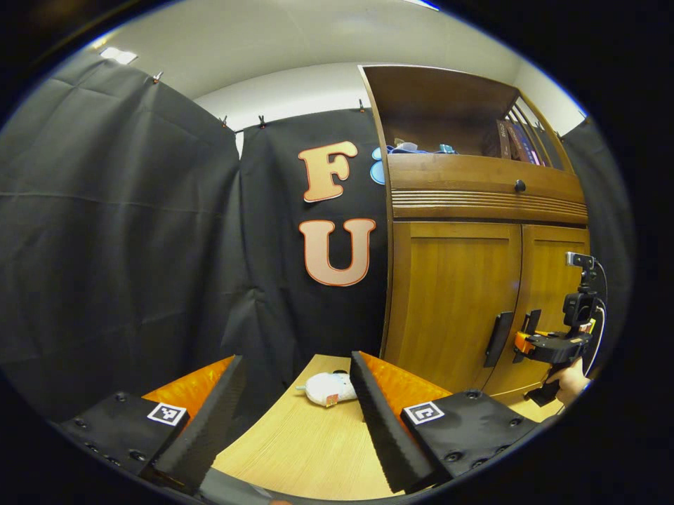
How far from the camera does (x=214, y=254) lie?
85.4 cm

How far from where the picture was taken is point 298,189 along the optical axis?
3.342 ft

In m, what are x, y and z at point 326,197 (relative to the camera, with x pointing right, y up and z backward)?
(-0.041, 0.282, -0.985)

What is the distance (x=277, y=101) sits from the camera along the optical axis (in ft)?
3.530

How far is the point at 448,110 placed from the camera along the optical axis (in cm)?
66.7

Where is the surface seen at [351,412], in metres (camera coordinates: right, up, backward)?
(0.071, -0.548, -0.518)

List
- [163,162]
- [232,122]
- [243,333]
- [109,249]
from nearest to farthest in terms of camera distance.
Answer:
[109,249]
[163,162]
[243,333]
[232,122]

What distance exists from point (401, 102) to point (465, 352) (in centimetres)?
93.4

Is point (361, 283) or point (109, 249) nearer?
point (109, 249)

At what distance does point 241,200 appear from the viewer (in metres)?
1.035

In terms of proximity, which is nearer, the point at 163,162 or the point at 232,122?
the point at 163,162

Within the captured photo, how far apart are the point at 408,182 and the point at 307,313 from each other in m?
0.831

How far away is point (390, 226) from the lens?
0.442 m

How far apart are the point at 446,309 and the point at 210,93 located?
215.2 cm

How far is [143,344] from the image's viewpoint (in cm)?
42.7

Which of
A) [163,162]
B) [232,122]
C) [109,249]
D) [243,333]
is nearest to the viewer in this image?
[109,249]

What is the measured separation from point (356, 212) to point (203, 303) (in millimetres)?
768

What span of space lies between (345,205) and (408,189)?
57.3 centimetres

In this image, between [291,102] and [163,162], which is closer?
[163,162]

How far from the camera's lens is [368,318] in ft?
3.167

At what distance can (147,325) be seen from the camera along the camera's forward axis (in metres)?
0.463

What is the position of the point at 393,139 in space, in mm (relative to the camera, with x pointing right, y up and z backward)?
(243, 504, -770)

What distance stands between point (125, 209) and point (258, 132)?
37.21 inches
